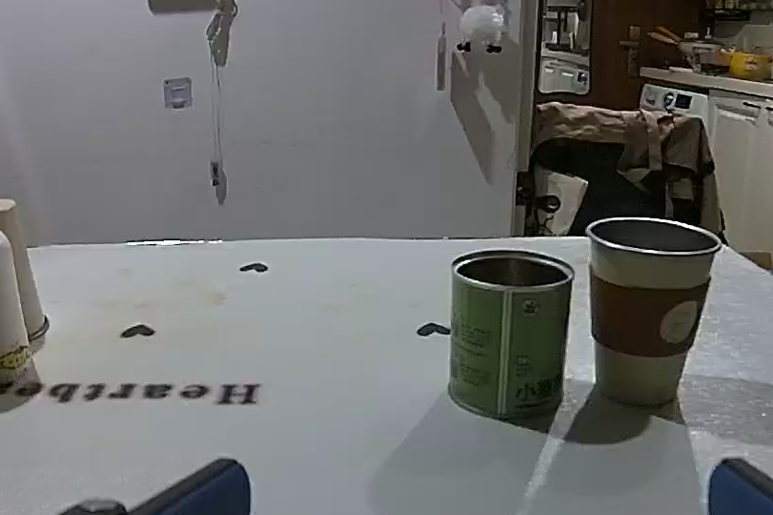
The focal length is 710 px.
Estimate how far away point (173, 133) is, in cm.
124.1
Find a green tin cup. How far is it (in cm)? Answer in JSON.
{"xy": [509, 296], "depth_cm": 38.9}
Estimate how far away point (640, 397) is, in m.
0.43
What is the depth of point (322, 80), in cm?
125.8
